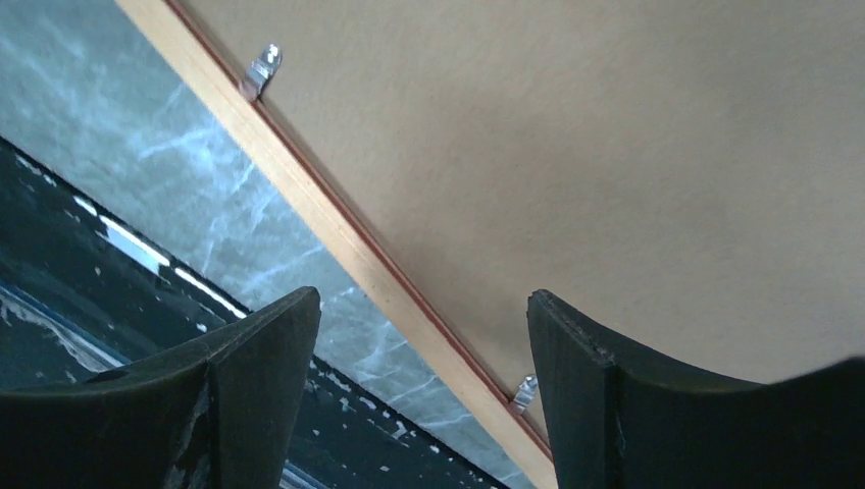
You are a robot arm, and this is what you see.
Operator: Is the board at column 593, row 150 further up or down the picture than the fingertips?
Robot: up
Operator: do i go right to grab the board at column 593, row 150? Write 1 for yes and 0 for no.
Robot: 1
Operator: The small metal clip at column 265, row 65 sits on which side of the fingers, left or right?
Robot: left
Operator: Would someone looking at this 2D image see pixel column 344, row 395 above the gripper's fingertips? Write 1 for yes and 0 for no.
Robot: 0
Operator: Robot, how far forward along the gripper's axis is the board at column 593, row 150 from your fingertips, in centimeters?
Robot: 6.1 cm
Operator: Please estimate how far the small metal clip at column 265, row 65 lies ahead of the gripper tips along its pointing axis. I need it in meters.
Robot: 0.082 m
